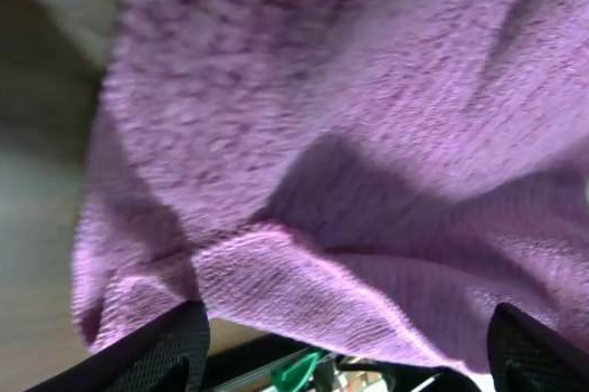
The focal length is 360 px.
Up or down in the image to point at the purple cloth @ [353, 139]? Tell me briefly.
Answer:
Needs to go up.
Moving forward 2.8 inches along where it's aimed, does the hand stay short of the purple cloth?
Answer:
No.
